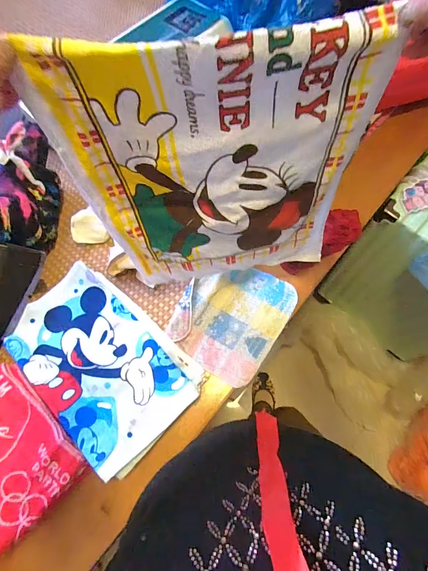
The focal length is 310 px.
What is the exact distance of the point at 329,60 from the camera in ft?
0.877

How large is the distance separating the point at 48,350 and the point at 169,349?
8.75 inches

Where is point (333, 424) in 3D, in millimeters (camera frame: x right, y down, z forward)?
(455, 530, 1198)

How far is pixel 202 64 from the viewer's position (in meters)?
0.264

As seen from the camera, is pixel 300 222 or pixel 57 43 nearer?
pixel 57 43

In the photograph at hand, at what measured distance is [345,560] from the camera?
18.4 centimetres

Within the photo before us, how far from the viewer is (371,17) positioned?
0.824 feet

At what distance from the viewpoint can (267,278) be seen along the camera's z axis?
668mm

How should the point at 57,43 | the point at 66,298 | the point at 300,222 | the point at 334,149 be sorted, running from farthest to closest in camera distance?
1. the point at 66,298
2. the point at 300,222
3. the point at 334,149
4. the point at 57,43

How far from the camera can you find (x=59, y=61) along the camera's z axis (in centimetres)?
25.6

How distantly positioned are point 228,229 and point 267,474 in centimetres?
30.8

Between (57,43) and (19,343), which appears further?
(19,343)

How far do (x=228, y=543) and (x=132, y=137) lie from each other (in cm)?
35.6

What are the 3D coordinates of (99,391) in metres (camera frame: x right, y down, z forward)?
(-0.198, 0.183, 0.543)

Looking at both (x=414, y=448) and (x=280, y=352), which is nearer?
(x=414, y=448)

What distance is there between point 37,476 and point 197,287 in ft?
1.354

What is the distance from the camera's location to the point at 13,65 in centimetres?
24.8

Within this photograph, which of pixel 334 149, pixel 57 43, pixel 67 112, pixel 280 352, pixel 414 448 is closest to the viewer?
pixel 57 43

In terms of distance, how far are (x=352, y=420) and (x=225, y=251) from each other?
0.992 metres

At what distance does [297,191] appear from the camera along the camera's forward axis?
0.416 m

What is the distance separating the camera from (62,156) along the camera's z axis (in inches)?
12.81

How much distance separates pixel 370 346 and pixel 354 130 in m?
1.054

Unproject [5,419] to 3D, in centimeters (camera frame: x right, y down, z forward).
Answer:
(-35.5, 22.8, 53.6)
